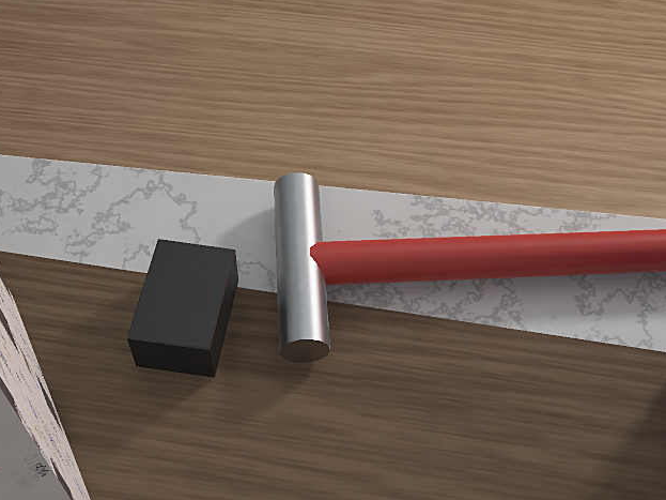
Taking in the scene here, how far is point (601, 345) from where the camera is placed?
0.51 metres

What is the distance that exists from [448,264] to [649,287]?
124mm

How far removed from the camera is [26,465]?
30.6cm

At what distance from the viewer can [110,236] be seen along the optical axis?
21.36 inches

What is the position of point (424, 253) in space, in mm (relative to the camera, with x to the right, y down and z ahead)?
(51, 2, 510)

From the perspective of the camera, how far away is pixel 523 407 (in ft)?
1.60

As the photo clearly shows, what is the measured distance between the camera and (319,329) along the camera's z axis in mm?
483

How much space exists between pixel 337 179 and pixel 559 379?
89.5 cm

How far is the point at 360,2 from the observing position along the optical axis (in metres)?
1.58

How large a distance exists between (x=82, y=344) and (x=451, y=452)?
0.20 metres

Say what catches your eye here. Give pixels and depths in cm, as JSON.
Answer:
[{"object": "box", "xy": [184, 308], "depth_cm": 47.8}, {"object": "hammer", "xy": [466, 259], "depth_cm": 51.1}]

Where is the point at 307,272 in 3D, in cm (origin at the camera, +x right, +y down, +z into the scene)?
(-1.4, 1.2, 50.0)

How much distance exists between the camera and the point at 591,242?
1.697 ft

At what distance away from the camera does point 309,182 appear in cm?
53.7
